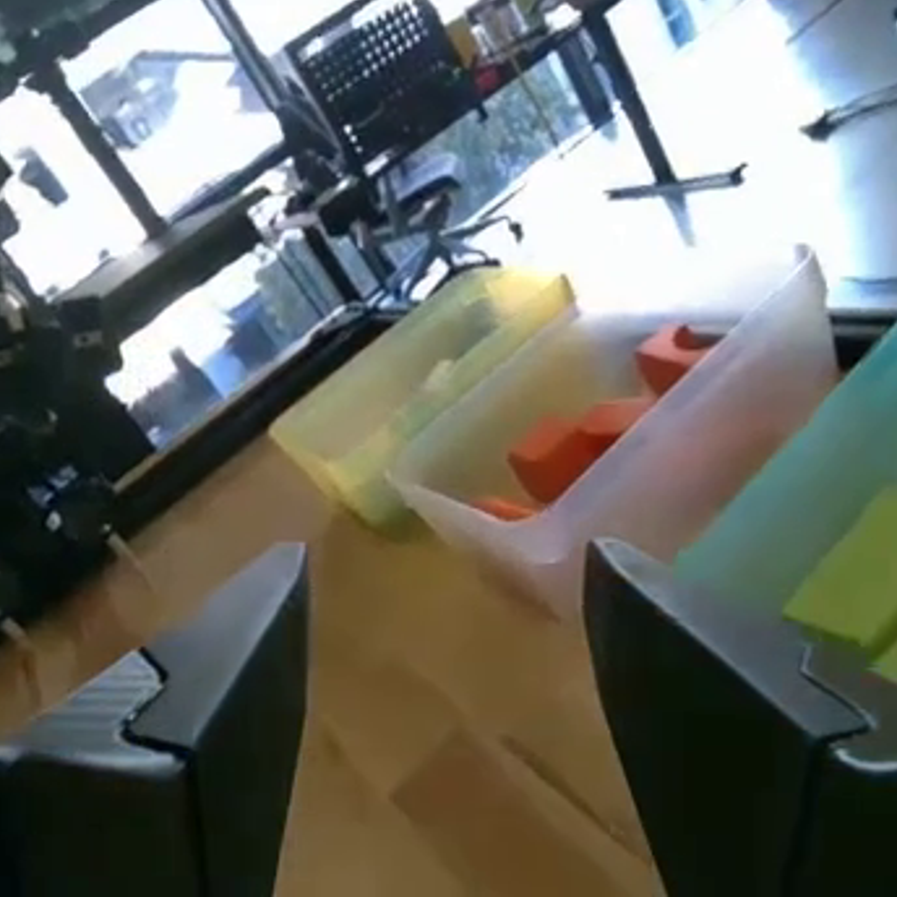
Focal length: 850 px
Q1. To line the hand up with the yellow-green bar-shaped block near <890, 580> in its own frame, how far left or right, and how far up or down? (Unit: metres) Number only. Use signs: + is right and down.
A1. [+0.141, +0.072]

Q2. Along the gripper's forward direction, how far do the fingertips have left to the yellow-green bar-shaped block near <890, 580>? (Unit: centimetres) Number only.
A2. 12.0

